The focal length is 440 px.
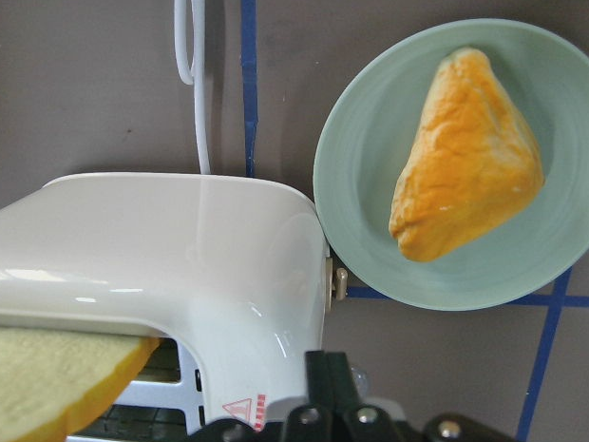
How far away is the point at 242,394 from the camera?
200mm

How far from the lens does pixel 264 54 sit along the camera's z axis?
11.62 inches

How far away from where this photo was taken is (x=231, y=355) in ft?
0.634

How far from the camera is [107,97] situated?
12.54 inches

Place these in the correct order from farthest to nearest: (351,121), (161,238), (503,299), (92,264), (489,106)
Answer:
(503,299), (351,121), (489,106), (161,238), (92,264)

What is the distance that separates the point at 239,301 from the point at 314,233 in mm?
110

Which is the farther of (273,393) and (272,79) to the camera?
(272,79)

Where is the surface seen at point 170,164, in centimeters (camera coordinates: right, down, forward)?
(-9.4, -4.2, 33.3)

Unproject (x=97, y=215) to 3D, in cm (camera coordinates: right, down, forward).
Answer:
(-11.7, -0.3, 26.1)

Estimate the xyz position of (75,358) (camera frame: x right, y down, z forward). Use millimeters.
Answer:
(-91, 57, 183)

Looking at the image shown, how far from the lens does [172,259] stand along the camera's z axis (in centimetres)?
21.1

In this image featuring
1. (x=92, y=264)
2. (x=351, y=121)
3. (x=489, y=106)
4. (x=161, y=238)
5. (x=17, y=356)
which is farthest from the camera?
(x=351, y=121)

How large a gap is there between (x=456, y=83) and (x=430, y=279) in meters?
0.145

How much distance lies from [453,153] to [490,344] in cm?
18.4

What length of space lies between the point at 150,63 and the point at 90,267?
0.166m

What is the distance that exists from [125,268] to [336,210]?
0.158m

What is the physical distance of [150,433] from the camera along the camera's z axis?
233 mm

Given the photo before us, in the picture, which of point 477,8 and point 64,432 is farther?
point 477,8

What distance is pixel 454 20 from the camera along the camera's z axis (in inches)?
10.84

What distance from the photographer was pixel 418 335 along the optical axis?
36.6cm

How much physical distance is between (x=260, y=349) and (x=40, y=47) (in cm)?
27.2

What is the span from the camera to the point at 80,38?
12.01 inches

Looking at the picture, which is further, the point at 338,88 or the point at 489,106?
the point at 338,88
